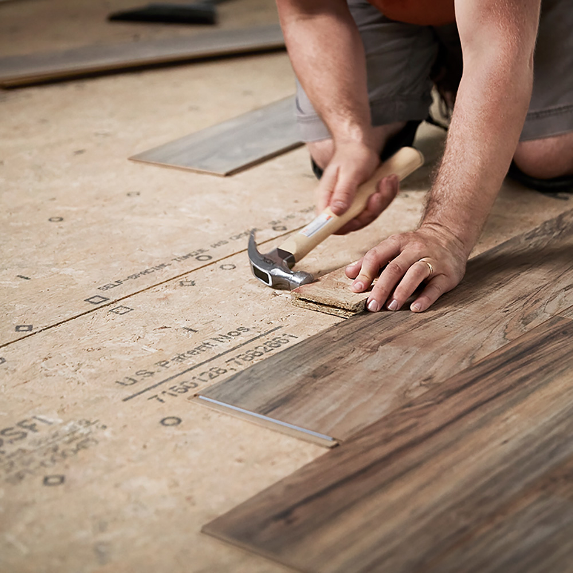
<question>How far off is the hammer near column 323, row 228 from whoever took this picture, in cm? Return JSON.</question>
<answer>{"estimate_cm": 181}</answer>
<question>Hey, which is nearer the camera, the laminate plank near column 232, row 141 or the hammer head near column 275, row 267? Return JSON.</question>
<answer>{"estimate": "hammer head"}</answer>
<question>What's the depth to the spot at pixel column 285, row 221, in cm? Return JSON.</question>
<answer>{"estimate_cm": 208}</answer>
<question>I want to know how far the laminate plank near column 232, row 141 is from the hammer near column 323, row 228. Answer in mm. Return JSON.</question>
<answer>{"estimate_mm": 756}</answer>
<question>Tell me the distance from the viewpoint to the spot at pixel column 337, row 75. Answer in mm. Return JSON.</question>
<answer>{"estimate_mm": 2066}</answer>
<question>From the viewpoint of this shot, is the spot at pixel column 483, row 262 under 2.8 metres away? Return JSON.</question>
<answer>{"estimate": true}</answer>
